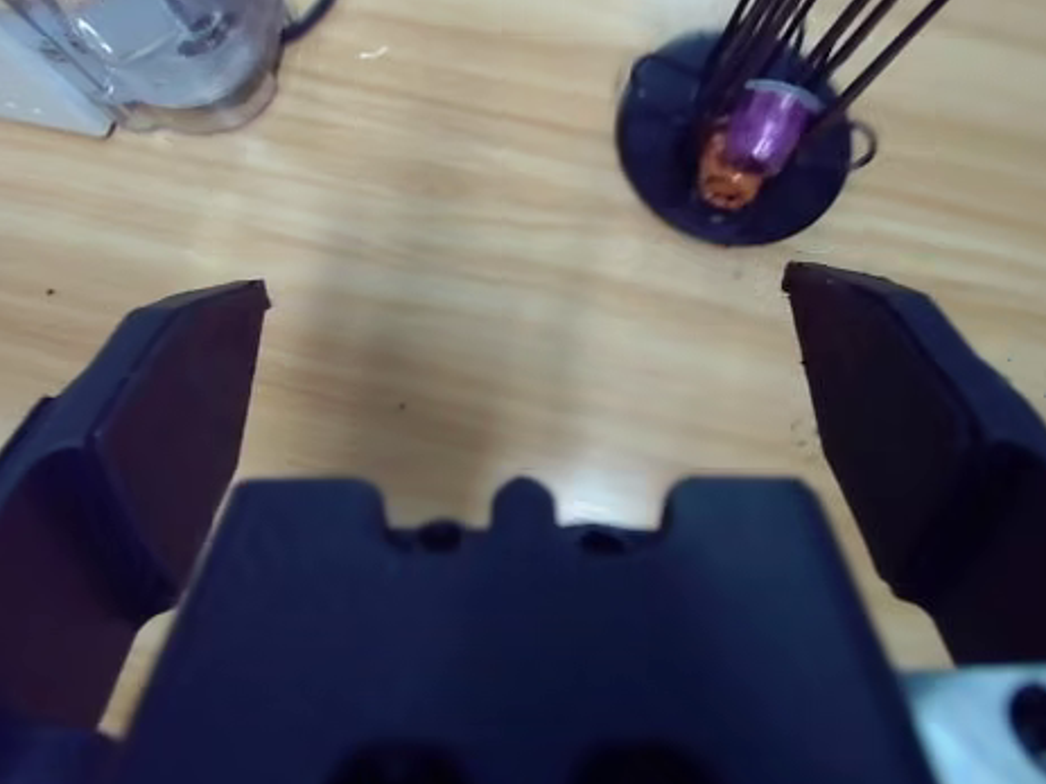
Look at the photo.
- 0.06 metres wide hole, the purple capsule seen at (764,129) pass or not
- yep
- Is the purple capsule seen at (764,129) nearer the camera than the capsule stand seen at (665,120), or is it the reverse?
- The purple capsule sits closer.
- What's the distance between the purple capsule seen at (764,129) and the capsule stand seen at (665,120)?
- Around 2.9 inches.
